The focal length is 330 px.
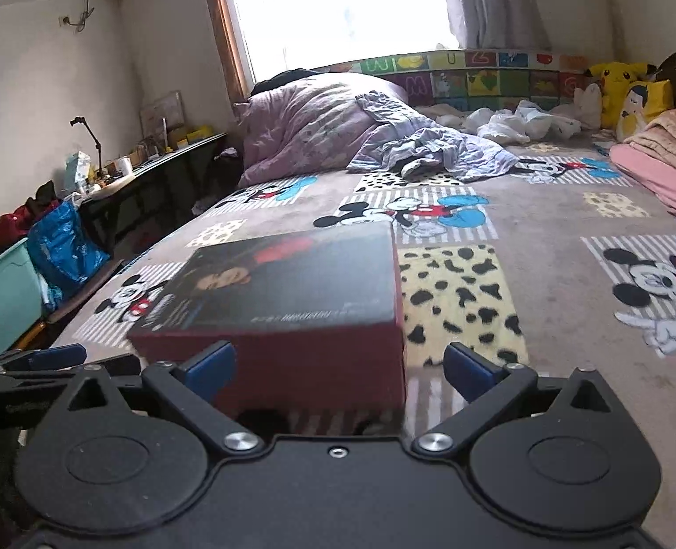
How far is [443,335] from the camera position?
1.208 ft

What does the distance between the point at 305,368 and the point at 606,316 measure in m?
0.37

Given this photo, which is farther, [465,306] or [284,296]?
[465,306]

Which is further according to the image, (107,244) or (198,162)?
(198,162)

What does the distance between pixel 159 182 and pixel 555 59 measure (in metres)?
2.49

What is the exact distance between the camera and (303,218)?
30.66 inches

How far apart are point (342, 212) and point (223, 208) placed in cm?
47.9

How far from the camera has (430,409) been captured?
11.35 inches

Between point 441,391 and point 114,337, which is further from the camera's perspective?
point 114,337

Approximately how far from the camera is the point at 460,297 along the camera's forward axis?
0.42 metres

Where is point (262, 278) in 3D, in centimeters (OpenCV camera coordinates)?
(-7.9, 0.5, 34.2)

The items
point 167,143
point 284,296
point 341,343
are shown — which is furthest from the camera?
point 167,143

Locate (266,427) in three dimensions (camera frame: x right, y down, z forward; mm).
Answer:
(-74, 158, 306)

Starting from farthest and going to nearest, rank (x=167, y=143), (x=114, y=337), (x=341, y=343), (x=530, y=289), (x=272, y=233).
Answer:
(x=167, y=143), (x=272, y=233), (x=114, y=337), (x=530, y=289), (x=341, y=343)

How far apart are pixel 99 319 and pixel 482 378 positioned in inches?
29.26

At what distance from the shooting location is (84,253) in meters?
1.06

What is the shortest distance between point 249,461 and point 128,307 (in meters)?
0.68

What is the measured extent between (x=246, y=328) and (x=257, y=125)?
121.3cm

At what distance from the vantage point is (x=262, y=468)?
4.9 cm

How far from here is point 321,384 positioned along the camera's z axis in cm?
28.4

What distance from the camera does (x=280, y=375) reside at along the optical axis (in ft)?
0.92

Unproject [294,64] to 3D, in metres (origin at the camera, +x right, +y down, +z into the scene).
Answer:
(-0.244, -1.159, 1.534)

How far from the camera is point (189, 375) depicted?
0.302 feet
